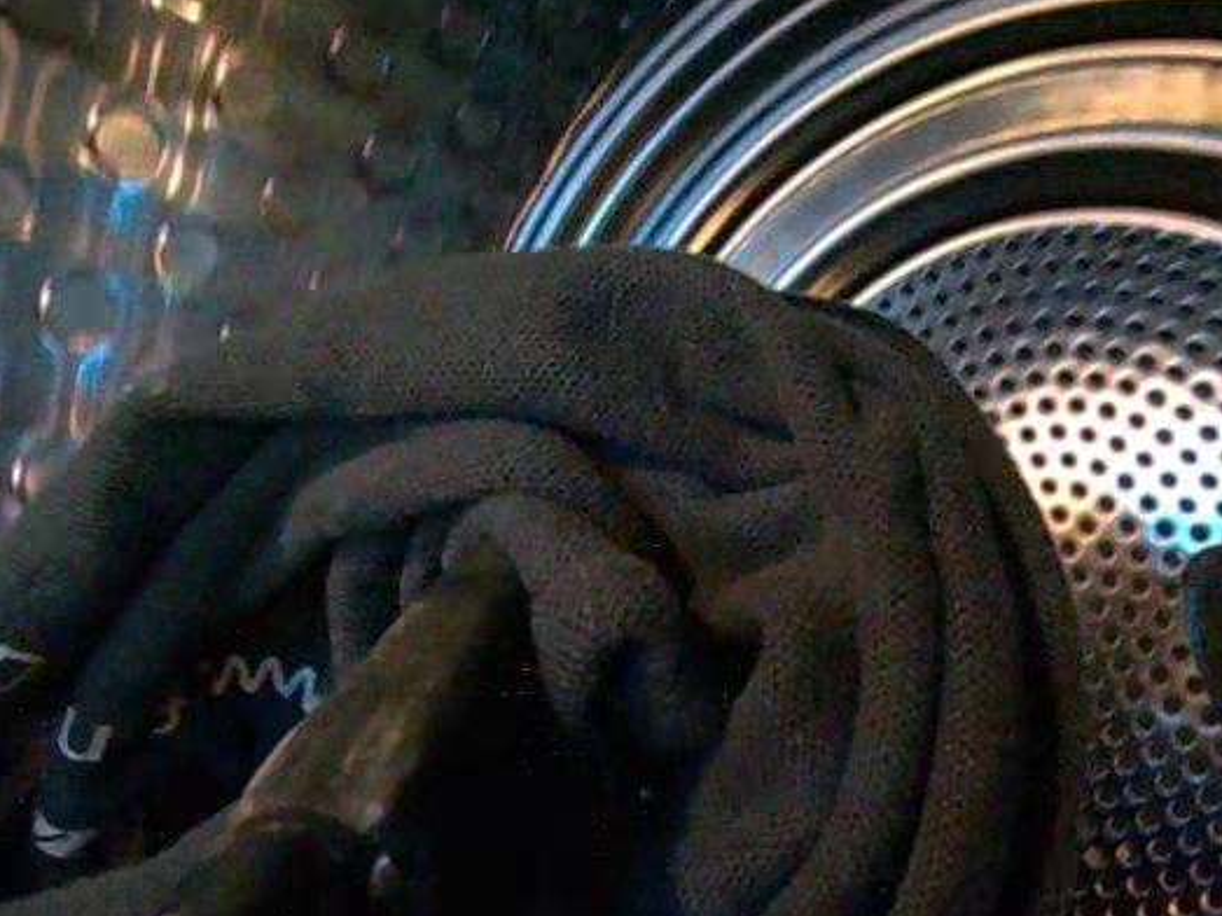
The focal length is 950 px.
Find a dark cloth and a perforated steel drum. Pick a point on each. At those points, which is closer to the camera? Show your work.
Dark cloth: pixel (779, 550), depth ≈ 9.1 cm
Perforated steel drum: pixel (1169, 197), depth ≈ 39.2 cm
Comparison: 9.1 < 39.2
Closer to the camera: dark cloth
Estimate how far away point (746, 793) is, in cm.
8.4
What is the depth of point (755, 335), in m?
0.100
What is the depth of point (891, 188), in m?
0.446
